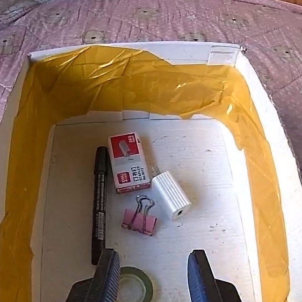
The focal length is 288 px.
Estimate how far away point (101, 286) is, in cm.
9.6
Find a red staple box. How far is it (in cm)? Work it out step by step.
Position in the image: (129, 162)
Edges: (111, 166), (144, 159)
Size in the image = sqrt((144 - 111)^2 + (166 - 159)^2) = 34 px
True size: about 3.8 cm
Depth = focal length * true size / size in the image = 288 * 3.8 / 34 = 32.2 cm
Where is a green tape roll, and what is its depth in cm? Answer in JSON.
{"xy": [134, 290], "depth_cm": 26.6}
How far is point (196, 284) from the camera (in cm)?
10.3
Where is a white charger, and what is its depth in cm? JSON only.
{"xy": [172, 195], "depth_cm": 28.4}
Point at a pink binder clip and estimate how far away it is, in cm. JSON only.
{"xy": [140, 218], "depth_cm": 29.1}
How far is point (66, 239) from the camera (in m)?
0.289
